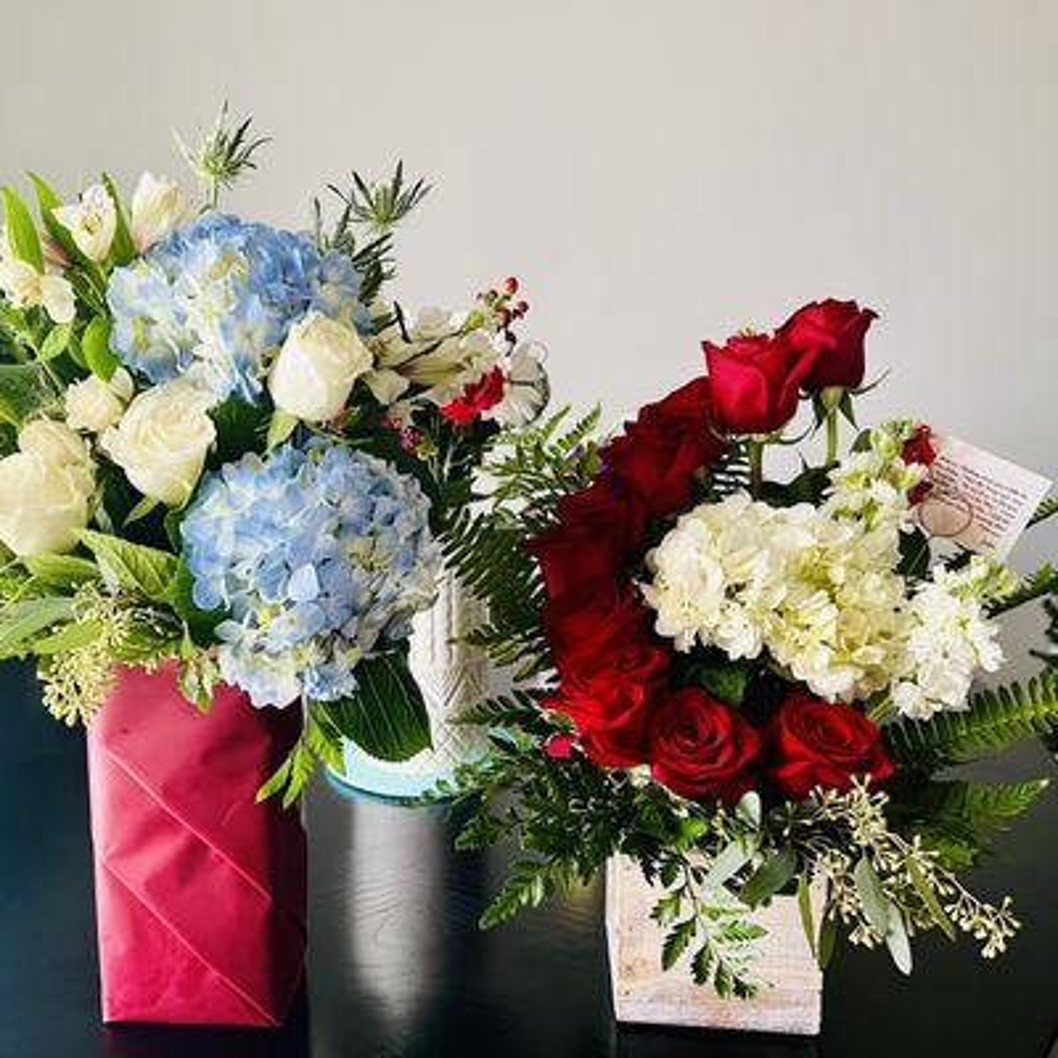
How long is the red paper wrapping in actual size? ~0.2 m
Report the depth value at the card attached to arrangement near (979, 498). ~1.4 m
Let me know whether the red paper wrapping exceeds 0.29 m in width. no
